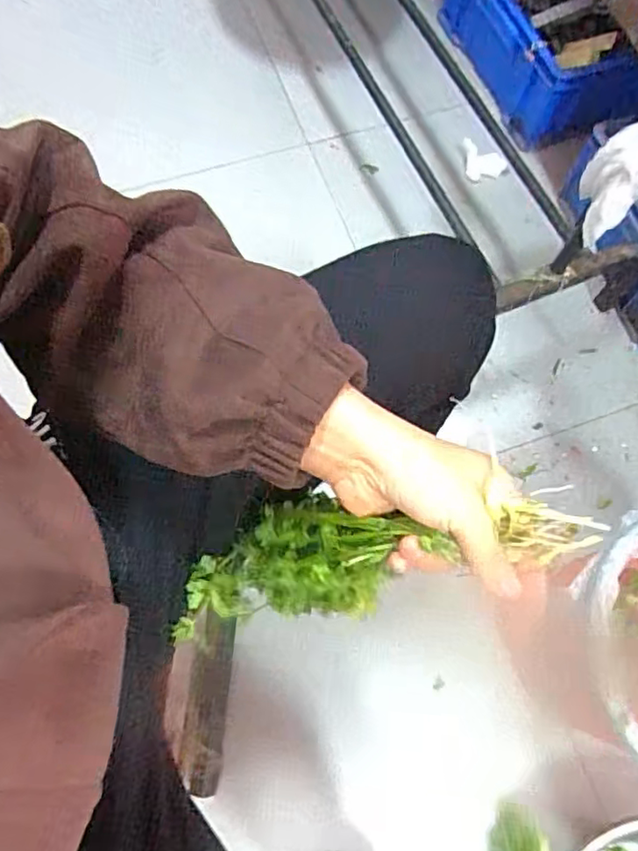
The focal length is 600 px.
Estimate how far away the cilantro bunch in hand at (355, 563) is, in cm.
35.4
